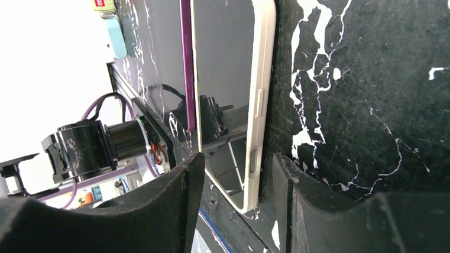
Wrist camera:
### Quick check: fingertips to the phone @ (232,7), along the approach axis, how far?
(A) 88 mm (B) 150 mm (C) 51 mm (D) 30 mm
(C)

